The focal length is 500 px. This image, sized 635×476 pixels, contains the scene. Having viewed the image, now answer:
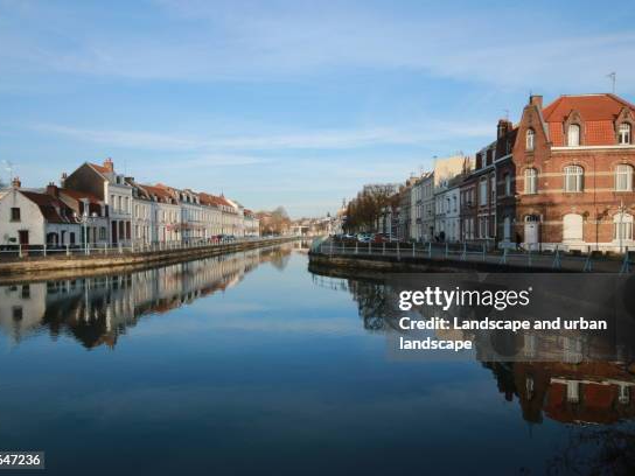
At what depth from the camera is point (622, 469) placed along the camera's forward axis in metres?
7.23

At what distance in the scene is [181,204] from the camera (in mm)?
78463

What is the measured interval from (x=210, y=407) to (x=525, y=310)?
11934mm

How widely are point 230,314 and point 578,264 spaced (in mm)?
15583

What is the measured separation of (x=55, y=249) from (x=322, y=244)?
3024 cm

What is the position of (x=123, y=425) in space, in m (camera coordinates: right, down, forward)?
(-3.67, 3.53, 9.52)

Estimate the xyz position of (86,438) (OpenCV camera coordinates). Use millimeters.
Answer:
(-4101, 3562, 8982)

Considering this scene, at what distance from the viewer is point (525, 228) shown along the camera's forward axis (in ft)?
111

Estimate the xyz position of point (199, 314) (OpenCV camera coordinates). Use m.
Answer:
(-5.17, 3.34, 21.99)

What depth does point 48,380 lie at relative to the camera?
40.3ft

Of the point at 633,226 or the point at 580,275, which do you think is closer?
the point at 580,275

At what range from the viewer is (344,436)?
9.00 m

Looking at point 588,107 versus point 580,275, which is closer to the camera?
point 580,275

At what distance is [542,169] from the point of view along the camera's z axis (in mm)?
32961

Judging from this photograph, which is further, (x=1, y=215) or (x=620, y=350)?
(x=1, y=215)

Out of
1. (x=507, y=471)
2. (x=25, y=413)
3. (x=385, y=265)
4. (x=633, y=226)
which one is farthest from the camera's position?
(x=385, y=265)

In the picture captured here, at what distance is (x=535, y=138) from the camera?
33.2m

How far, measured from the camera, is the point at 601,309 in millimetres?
16264

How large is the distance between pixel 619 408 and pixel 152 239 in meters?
63.4

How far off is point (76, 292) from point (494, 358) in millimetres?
23824

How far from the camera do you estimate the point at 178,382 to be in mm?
12156

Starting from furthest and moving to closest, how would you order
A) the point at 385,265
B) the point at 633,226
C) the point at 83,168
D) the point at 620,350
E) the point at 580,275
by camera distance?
1. the point at 83,168
2. the point at 385,265
3. the point at 633,226
4. the point at 580,275
5. the point at 620,350

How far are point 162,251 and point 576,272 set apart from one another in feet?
136
